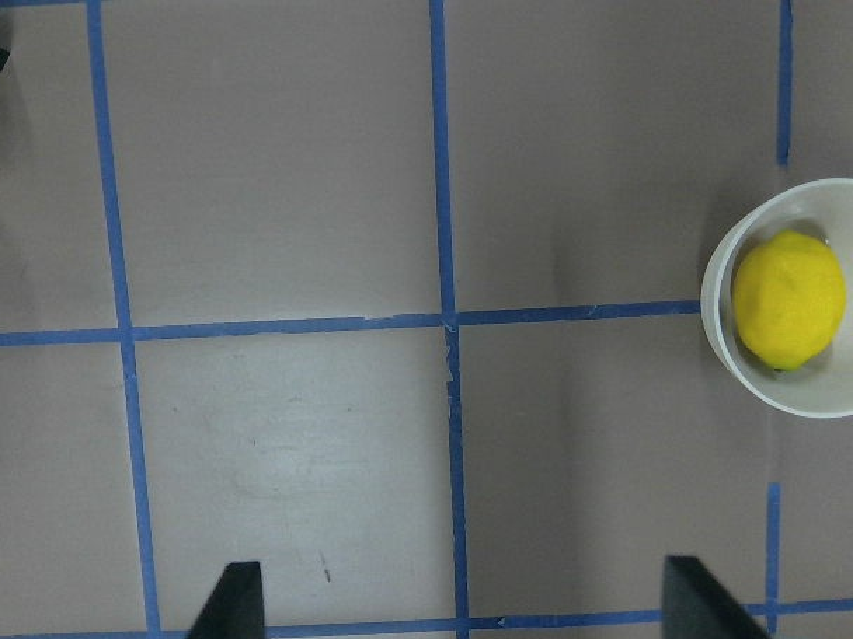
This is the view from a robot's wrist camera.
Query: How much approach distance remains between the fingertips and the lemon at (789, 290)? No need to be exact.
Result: 27 centimeters
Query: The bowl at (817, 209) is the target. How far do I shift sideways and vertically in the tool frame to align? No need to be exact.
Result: 27 centimeters right, 11 centimeters up
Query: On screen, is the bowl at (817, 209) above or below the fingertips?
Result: above
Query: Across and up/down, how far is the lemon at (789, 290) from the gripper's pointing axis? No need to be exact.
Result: 23 centimeters right, 6 centimeters up
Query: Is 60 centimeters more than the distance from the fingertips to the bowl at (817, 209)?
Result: yes
